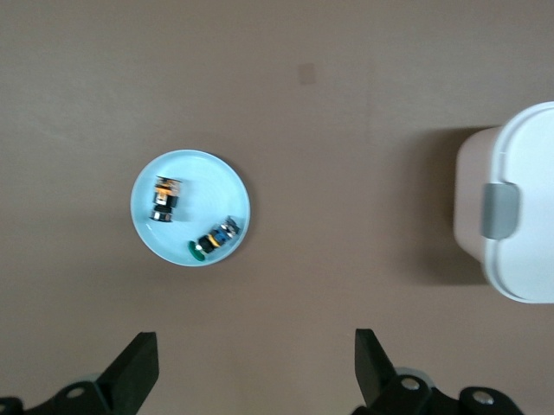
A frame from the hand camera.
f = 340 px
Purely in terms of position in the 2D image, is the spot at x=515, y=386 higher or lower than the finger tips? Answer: In the 2D image, the spot at x=515, y=386 appears lower than the finger tips.
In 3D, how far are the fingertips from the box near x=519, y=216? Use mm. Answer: The gap between the jaw tips and the box near x=519, y=216 is about 360 millimetres.
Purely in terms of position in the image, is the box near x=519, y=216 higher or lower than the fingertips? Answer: In the image, the box near x=519, y=216 appears higher than the fingertips.
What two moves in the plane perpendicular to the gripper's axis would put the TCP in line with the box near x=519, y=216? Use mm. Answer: In gripper coordinates, pointing the fingers straight at the box near x=519, y=216 calls for a shift of 283 millimetres right and 37 millimetres up.
